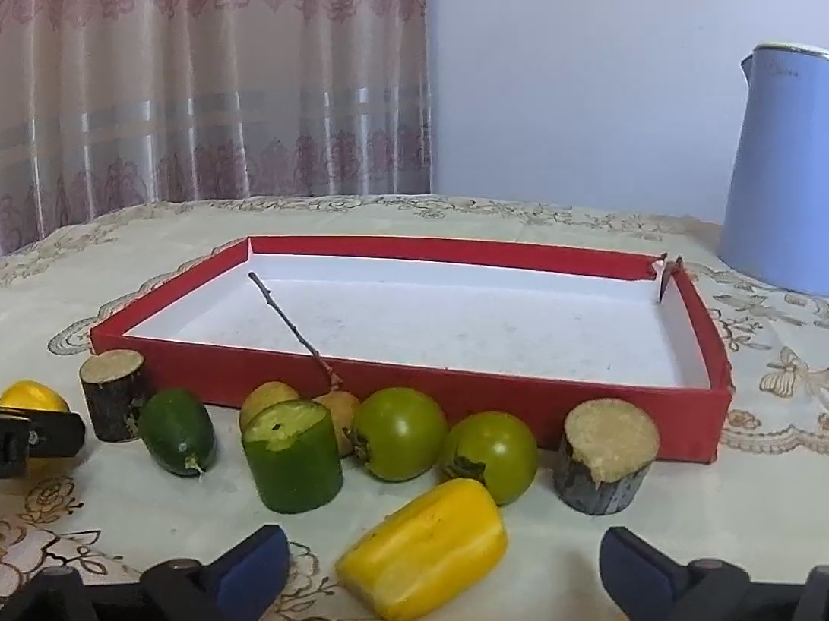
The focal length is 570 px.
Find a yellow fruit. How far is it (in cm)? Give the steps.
Position in the image: (274, 392)
Edges: (238, 415), (290, 385)
Span in the image = √((290 - 238)² + (415 - 385)²) = 60 px
True span ≈ 2.5 cm
Distance = focal length · true span / span in the image = 570 · 2.5 / 60 = 23.8 cm
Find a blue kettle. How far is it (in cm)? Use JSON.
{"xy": [798, 217], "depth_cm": 42.4}
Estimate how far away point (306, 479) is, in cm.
19.4
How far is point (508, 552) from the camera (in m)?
0.183
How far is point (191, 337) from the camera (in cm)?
33.4
